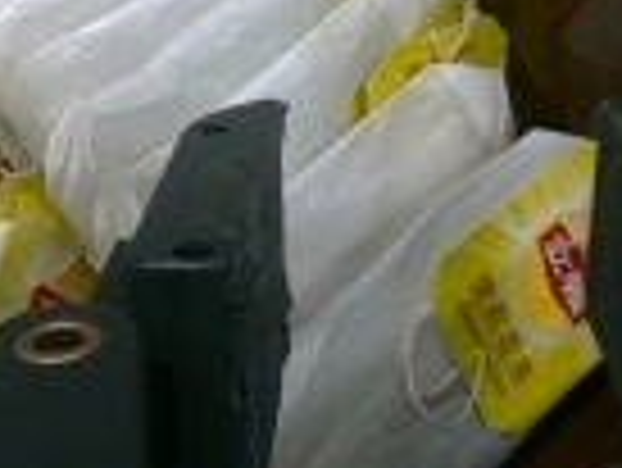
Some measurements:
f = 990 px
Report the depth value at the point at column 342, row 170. I'd estimate 11.5 cm.
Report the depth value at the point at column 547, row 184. I'd estimate 12.1 cm.
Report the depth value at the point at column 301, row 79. I'd estimate 11.6 cm.
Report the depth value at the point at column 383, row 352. I'd estimate 11.3 cm.
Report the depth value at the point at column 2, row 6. I'd estimate 11.2 cm.
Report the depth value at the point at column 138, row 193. I'd estimate 11.0 cm.
